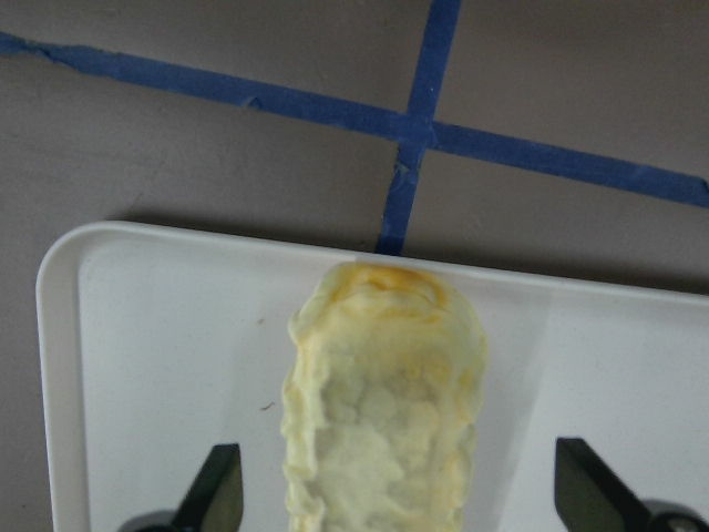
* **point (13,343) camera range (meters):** 0.226
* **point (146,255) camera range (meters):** 0.207
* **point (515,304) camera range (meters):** 0.198
